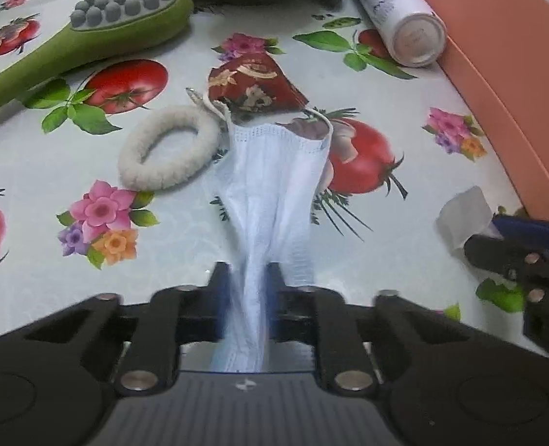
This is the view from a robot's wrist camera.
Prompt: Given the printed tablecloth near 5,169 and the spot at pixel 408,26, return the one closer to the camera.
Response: The printed tablecloth near 5,169.

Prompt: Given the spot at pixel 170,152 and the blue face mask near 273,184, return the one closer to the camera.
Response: The blue face mask near 273,184.

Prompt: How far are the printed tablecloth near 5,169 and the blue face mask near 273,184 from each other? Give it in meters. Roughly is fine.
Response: Approximately 0.18 meters.

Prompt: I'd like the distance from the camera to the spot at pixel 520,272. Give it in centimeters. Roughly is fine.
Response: Approximately 13 centimeters.

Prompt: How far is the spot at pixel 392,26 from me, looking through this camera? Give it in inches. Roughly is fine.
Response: Approximately 11 inches.

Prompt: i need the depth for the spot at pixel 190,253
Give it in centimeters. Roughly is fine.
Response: Approximately 18 centimeters.

